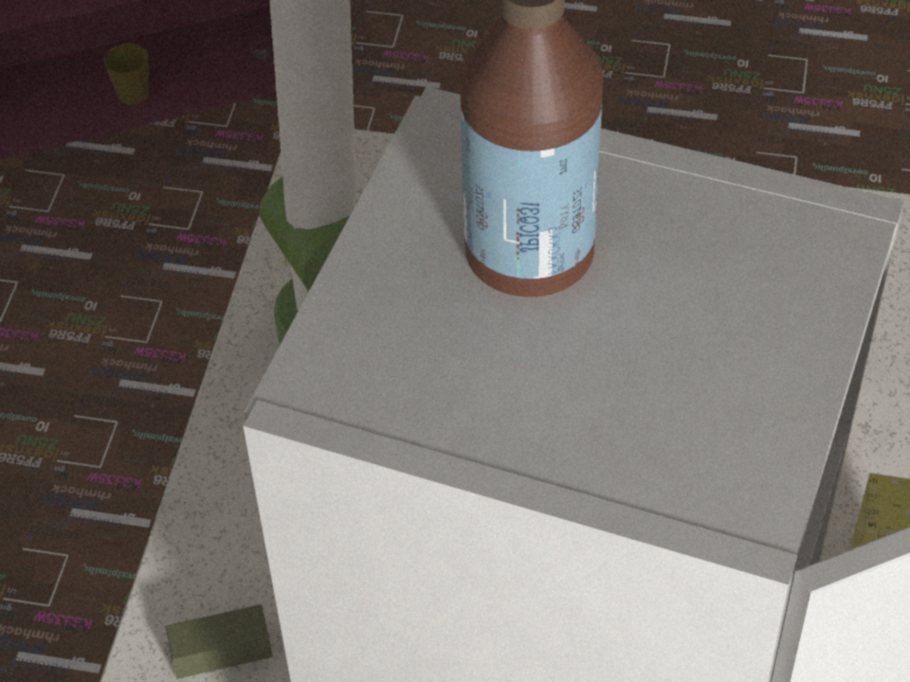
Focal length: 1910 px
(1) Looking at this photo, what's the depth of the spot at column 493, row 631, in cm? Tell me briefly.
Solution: Somewhere near 100.9 cm.
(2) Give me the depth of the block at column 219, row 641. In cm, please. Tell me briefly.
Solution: Around 147.5 cm.
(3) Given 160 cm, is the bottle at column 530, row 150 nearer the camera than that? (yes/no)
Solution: yes
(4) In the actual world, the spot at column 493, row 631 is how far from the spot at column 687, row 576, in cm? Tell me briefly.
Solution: Just about 14.6 cm.
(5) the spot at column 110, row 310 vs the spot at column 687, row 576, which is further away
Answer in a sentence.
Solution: The spot at column 110, row 310, it's more distant.
